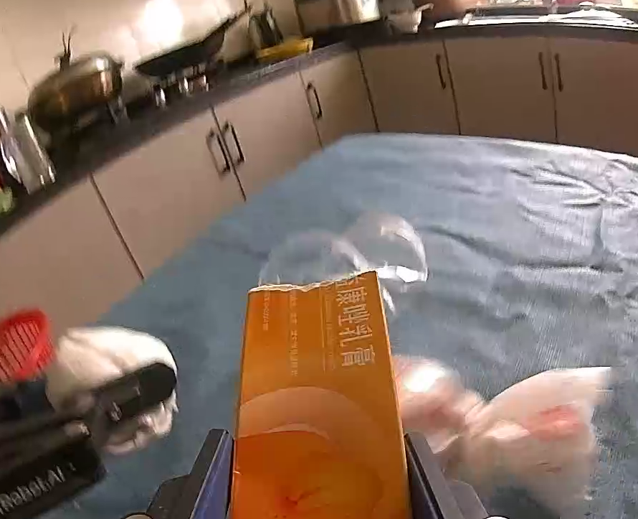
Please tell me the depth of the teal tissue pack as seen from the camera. Can't see any teal tissue pack.
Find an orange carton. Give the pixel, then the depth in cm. x=320, y=448, 11 cm
